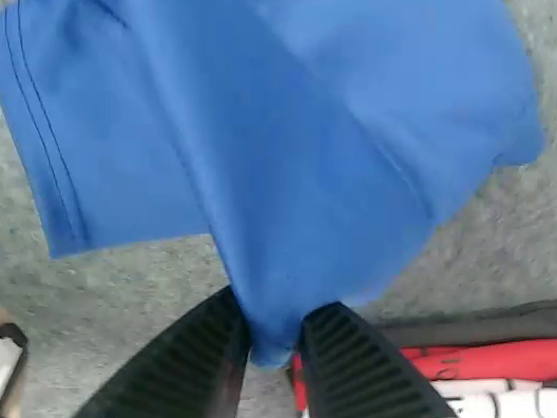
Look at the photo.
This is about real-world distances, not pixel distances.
**Say how far the spot at pixel x=399, y=324 is from the spot at pixel x=109, y=213.**
16.8 centimeters.

**Say how far the spot at pixel x=8, y=84 is from the spot at pixel x=342, y=353.**
18.6 centimeters.

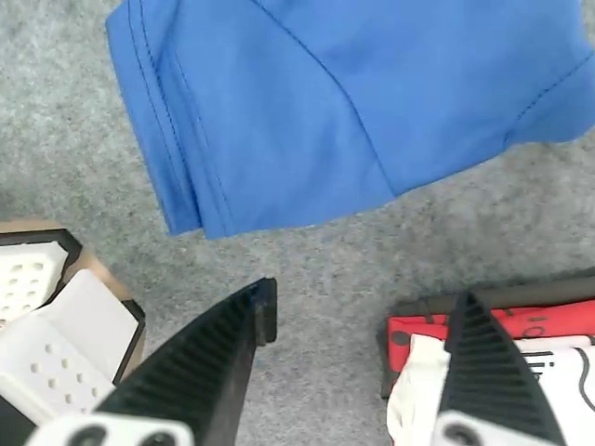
**Say how far the spot at pixel x=315, y=347 is from the spot at pixel x=309, y=347.**
0.4 centimeters.

**Say how far the spot at pixel x=234, y=230 is from the spot at pixel x=425, y=112.**
10.9 centimeters.

